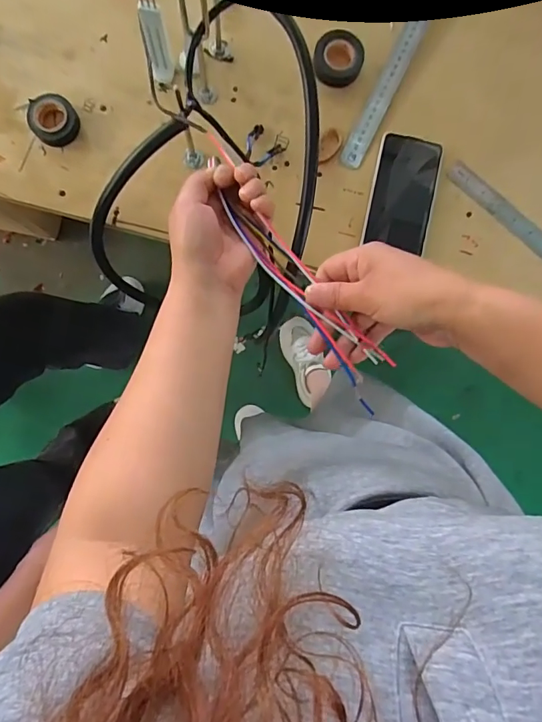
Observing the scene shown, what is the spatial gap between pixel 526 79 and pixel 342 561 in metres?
0.639

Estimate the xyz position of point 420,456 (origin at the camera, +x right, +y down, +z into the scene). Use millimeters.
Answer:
(137, 87, 420)

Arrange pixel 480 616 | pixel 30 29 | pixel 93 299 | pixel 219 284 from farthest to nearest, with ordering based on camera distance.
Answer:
pixel 93 299, pixel 30 29, pixel 219 284, pixel 480 616

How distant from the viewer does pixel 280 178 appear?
551 millimetres

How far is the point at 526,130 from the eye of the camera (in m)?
0.568

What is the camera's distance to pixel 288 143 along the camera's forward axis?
54.7cm

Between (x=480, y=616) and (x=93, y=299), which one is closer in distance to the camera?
(x=480, y=616)

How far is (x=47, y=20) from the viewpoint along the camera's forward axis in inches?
21.21

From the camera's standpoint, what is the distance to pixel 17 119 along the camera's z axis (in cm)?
53.2

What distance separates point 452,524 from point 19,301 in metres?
0.753

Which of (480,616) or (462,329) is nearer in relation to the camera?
(480,616)

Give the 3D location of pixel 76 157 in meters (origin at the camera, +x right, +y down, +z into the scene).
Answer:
(-0.228, -0.238, 0.538)

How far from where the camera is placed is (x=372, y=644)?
16.6cm

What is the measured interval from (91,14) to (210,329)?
46.4 cm

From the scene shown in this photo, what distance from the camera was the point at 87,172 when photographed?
0.539 m

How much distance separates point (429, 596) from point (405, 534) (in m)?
0.026

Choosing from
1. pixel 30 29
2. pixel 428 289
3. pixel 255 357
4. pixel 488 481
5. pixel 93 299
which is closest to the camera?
pixel 428 289

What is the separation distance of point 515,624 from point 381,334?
22.3 cm

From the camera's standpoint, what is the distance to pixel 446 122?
0.550m

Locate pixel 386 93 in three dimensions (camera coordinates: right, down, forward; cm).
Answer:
(13.9, -32.1, 55.0)

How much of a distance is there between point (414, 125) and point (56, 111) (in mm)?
416

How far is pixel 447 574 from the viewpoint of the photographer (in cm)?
17.9

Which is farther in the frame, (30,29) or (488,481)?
(30,29)
